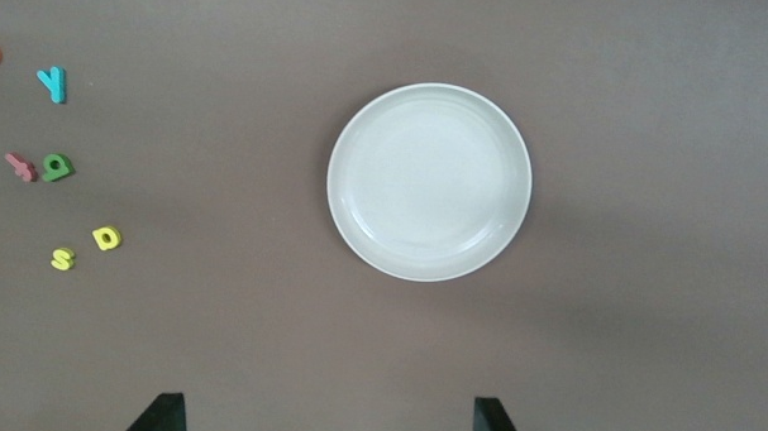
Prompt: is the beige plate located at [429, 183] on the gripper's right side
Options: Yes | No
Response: Yes

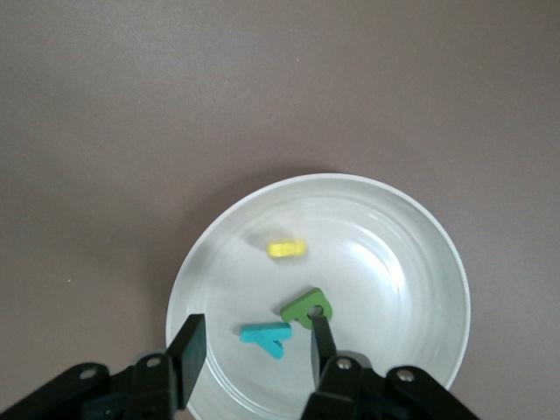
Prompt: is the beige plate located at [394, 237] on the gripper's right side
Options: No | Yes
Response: Yes

